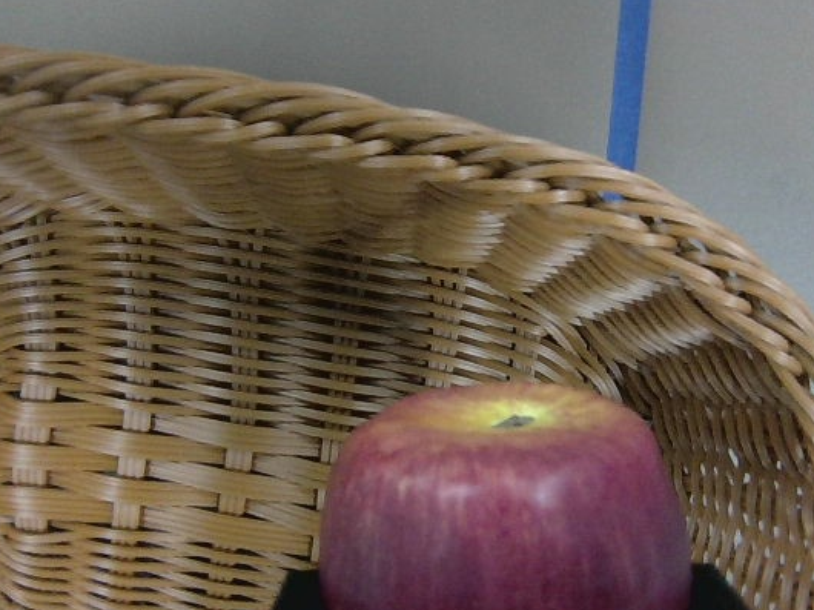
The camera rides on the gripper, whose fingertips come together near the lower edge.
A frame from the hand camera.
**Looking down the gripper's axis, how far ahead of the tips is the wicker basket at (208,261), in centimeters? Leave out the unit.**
7.1

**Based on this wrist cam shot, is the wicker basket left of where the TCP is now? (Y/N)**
Y

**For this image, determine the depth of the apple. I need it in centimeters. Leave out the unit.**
12.4

